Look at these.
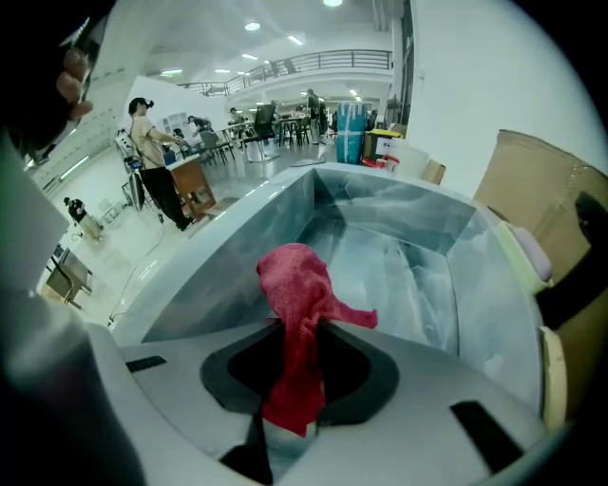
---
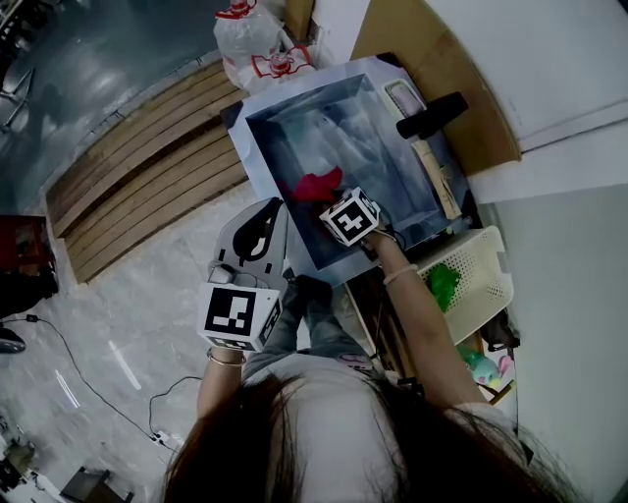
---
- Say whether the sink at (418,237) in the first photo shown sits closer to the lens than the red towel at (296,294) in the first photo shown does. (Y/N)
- N
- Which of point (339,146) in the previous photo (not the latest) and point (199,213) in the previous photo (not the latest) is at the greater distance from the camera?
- point (339,146) in the previous photo (not the latest)
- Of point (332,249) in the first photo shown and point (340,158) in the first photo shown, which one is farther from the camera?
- point (340,158) in the first photo shown
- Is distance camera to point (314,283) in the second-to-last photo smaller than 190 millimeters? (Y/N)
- Y
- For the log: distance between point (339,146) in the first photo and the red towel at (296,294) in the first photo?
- approximately 2375 millimeters
